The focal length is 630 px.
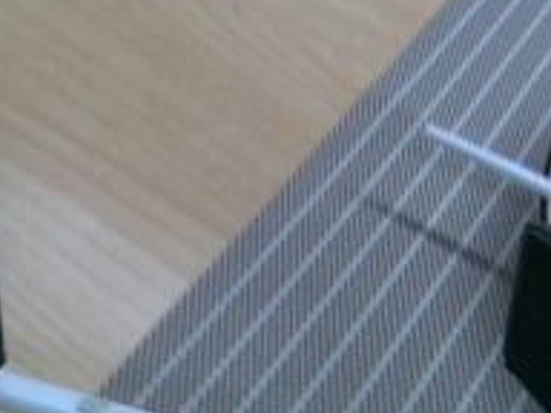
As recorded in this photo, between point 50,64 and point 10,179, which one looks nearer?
point 10,179

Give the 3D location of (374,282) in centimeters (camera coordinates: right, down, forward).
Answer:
(3.2, 2.5, 21.2)

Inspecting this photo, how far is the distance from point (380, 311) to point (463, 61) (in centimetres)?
12.4

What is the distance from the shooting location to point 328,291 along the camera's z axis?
8.25 inches

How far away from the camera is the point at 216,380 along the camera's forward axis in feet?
0.62

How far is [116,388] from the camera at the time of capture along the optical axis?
18.5cm

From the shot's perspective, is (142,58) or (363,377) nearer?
(363,377)

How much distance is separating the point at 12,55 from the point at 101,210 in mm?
92

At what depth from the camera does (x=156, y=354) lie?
0.19 m

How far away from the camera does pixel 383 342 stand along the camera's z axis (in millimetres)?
201

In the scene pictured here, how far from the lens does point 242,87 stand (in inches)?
10.11

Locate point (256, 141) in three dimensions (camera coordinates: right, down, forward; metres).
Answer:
(-0.008, -0.025, 0.242)

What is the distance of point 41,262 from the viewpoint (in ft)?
0.68

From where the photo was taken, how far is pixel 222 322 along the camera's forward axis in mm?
200

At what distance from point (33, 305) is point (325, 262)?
0.10 m

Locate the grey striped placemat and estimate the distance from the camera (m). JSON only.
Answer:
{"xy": [391, 348], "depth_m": 0.200}

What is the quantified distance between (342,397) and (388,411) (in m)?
0.01

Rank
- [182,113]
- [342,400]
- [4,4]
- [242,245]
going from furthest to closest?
1. [4,4]
2. [182,113]
3. [242,245]
4. [342,400]
